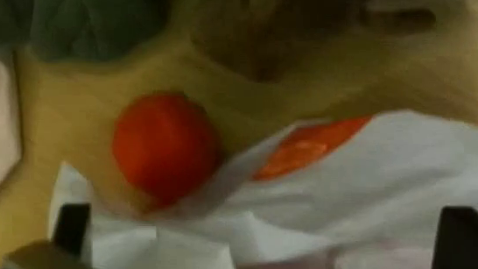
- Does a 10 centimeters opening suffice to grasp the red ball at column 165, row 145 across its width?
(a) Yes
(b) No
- a
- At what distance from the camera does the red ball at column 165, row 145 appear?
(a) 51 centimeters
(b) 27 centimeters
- b
